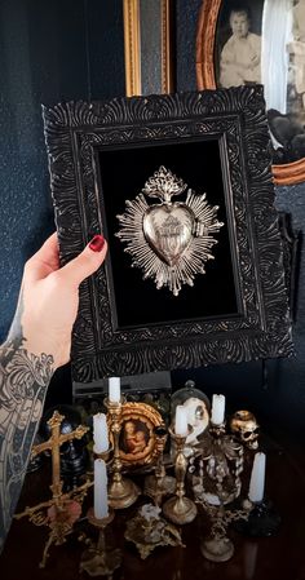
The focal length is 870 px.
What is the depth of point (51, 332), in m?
1.053
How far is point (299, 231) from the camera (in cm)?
141.1
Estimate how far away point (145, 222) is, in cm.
110.8
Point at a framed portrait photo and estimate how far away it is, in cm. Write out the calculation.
Pixel: (171, 231)
Endpoints: (147, 97), (194, 366)
Span in pixels = √((194 - 147)² + (366 - 97)²) = 273 px
Real span ≈ 34.8 cm
Distance = focal length · real span / span in pixels = 870 · 34.8 / 273 = 110.9 cm
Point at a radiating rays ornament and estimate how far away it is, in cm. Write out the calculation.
Pixel: (169, 231)
Endpoints: (159, 168), (177, 295)
Span in pixels = √((177 - 159)² + (295 - 168)²) = 128 px
Real span ≈ 16.3 cm
Distance = focal length · real span / span in pixels = 870 · 16.3 / 128 = 110.8 cm
